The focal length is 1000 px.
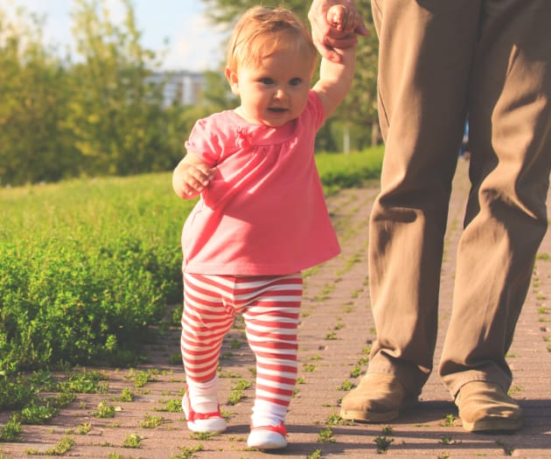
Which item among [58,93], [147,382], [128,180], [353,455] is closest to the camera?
[353,455]

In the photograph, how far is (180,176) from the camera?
3264mm

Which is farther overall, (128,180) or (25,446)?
(128,180)

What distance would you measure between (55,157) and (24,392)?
26.0 meters

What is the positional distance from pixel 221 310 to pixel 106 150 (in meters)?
26.5

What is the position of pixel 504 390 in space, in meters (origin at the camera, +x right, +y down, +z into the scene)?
(0.81, 0.57, 3.56)

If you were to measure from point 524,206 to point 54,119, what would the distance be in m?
27.0

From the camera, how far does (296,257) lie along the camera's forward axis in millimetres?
3307

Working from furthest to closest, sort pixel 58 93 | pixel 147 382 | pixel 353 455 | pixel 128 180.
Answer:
pixel 58 93 → pixel 128 180 → pixel 147 382 → pixel 353 455

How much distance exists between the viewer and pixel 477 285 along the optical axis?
358 centimetres

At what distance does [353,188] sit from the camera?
1412cm

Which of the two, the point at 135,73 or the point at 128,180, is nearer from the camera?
the point at 128,180

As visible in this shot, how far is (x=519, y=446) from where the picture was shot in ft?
10.7

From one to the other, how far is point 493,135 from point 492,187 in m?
0.18

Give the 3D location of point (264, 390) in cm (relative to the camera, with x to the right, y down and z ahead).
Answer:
(-4, 53, 327)

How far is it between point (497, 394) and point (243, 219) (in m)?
1.08

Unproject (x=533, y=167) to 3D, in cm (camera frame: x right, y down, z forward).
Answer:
(90, -22, 352)

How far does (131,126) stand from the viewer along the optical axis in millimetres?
29469

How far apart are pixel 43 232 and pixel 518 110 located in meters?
3.82

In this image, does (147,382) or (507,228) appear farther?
(147,382)

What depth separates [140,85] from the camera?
2959 centimetres

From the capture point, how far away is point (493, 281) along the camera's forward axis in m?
3.55

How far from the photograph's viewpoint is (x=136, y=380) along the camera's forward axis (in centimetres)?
434
